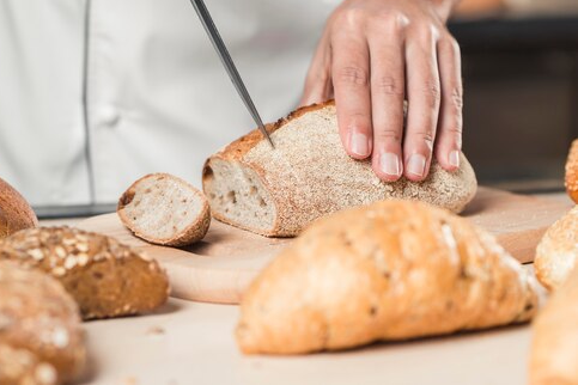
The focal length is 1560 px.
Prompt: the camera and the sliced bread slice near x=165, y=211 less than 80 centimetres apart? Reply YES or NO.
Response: NO

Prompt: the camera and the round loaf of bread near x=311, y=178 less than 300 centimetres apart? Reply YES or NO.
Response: YES

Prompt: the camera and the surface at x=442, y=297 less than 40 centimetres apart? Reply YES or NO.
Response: NO

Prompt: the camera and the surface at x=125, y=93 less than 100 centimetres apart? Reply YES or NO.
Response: NO

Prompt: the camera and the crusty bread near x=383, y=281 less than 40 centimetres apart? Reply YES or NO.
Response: NO

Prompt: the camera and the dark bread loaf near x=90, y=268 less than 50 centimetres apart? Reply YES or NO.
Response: NO

